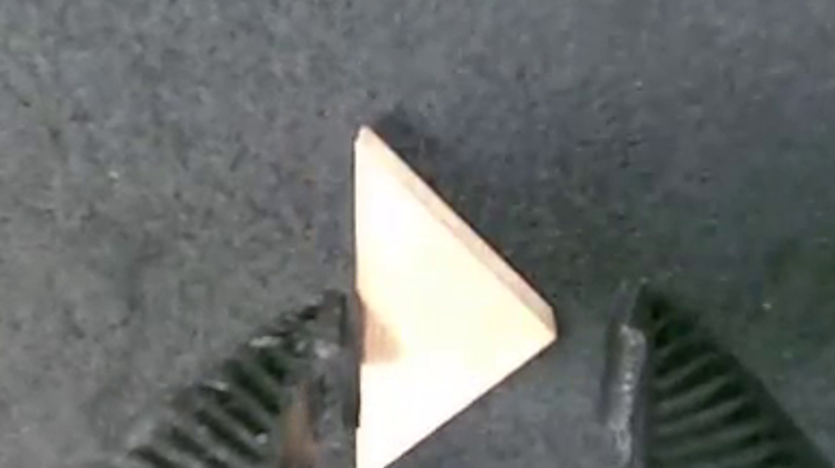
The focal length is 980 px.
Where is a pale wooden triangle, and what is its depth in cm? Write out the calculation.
Position in the image: (452, 320)
Opposite edges: (364, 305), (545, 303)
Span in the image = √((545 − 364)² + (305 − 303)²) = 181 px
Real span ≈ 2.3 cm
Distance from the camera = focal length × real span ÷ span in the image = 980 × 2.3 ÷ 181 = 12.5 cm
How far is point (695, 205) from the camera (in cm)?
11.9
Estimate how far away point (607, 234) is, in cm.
12.1
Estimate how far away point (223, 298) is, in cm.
12.7
